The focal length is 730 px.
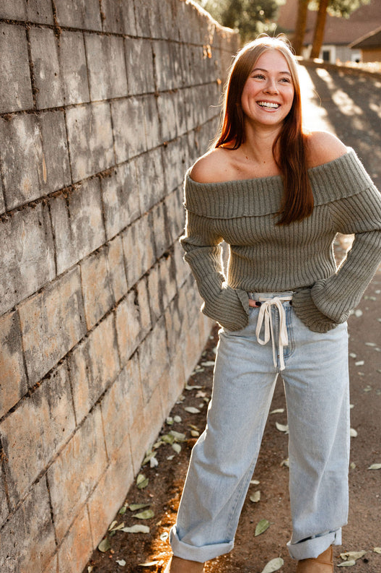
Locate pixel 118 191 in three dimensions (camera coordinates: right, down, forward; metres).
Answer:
(-0.35, -0.46, 3.53)

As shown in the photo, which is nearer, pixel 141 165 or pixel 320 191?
pixel 320 191

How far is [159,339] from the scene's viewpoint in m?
4.27

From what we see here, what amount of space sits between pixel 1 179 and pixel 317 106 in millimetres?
14628

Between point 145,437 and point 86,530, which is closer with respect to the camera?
point 86,530

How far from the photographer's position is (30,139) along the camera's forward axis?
248cm

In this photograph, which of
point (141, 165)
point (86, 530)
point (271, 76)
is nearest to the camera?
point (271, 76)

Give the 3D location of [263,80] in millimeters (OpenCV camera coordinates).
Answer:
(261, -741, 2577)

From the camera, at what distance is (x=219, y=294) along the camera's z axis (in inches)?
109

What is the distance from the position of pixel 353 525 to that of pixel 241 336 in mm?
1324

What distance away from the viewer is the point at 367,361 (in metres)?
5.35

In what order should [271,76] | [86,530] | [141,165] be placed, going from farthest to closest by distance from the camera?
[141,165], [86,530], [271,76]

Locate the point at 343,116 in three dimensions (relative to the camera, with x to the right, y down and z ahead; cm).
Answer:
(321, -356, 1502)

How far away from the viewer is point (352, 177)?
2.53m

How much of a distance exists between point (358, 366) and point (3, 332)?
11.5 ft

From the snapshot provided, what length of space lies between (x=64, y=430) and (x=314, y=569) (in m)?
1.13

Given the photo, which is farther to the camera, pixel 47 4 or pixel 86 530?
pixel 86 530

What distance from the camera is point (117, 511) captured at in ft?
11.7

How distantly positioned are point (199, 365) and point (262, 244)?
2857 millimetres

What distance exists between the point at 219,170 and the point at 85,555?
1.71 m

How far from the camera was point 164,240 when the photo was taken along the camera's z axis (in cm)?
452

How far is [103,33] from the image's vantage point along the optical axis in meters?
3.29

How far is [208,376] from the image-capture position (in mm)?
5229
